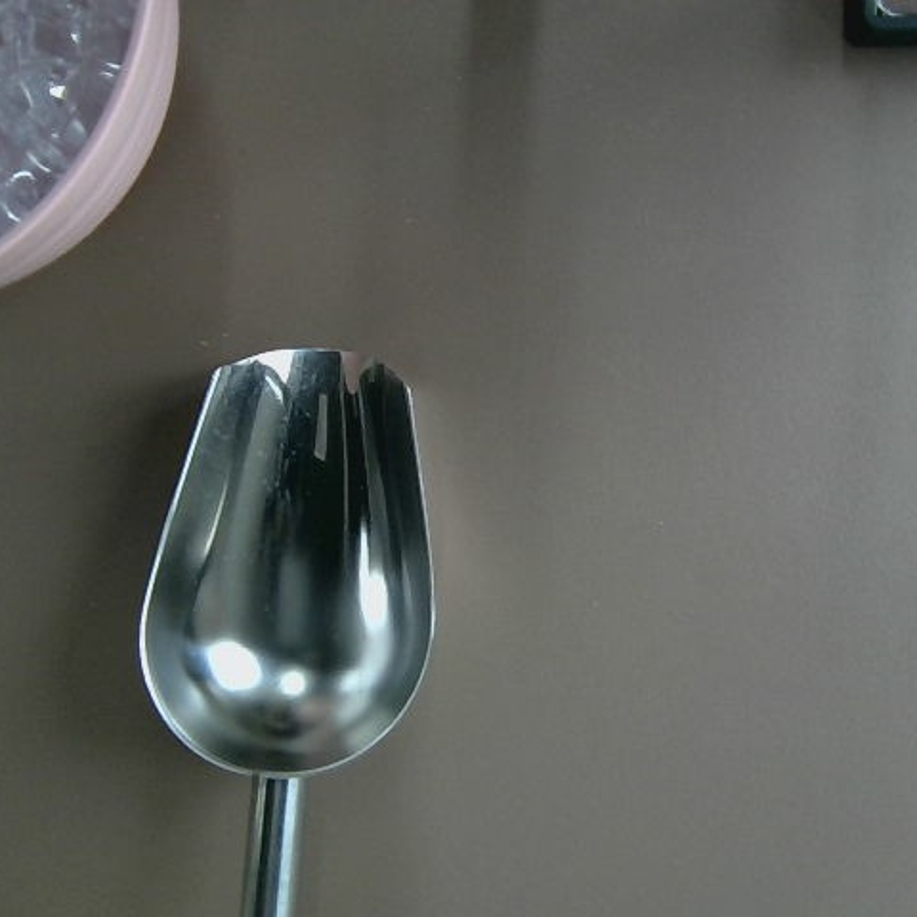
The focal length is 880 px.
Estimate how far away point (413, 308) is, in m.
0.33
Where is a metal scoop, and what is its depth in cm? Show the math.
Position in the image: (287, 621)
Edges: (146, 597), (424, 666)
Apparent size = √((424 − 146)² + (666 − 597)²) = 286 px
Physical size ≈ 9.6 cm
Depth = focal length × physical size ÷ apparent size = 880 × 9.6 ÷ 286 = 29.5 cm
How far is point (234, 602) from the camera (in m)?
0.31
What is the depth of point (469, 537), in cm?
33.7
